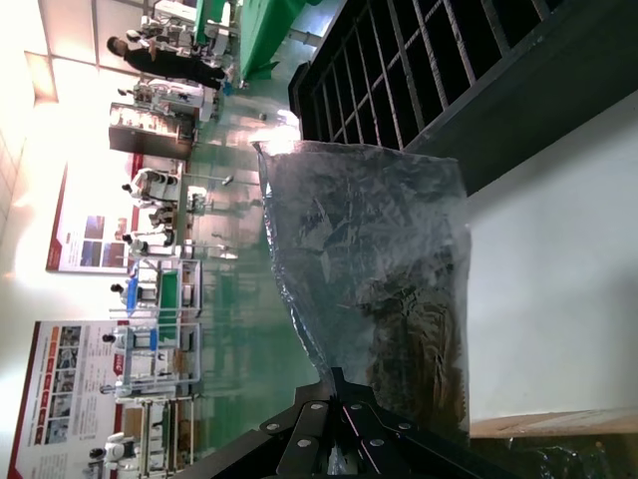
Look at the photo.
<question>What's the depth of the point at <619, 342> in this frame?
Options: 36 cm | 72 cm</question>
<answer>36 cm</answer>
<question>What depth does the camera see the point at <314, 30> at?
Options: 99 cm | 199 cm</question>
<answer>199 cm</answer>
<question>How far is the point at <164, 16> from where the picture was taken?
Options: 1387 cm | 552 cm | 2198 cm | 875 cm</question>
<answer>552 cm</answer>
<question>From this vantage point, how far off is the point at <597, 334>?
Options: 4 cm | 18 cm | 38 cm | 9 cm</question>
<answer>38 cm</answer>
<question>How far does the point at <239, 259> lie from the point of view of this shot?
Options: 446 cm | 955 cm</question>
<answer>446 cm</answer>
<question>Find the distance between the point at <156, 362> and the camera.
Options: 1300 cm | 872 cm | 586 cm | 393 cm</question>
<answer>586 cm</answer>
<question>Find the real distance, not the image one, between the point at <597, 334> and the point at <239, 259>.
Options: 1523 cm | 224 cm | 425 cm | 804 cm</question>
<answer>425 cm</answer>
